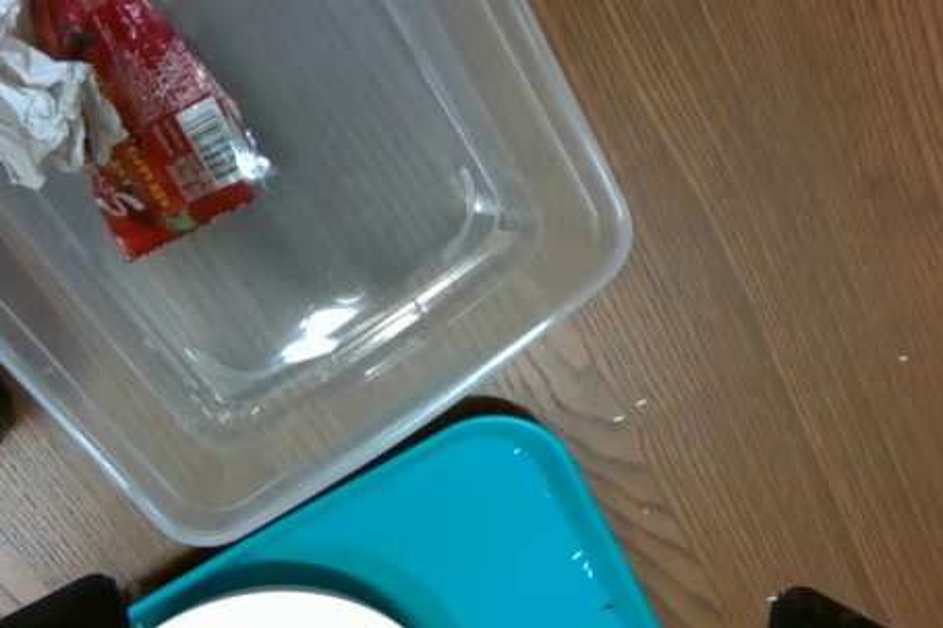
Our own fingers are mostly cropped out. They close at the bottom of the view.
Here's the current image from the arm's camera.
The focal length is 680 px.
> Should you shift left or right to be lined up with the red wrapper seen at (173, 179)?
left
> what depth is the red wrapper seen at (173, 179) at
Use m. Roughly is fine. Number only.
0.26
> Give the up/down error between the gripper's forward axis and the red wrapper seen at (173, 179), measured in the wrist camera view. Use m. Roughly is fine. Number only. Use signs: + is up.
0.03
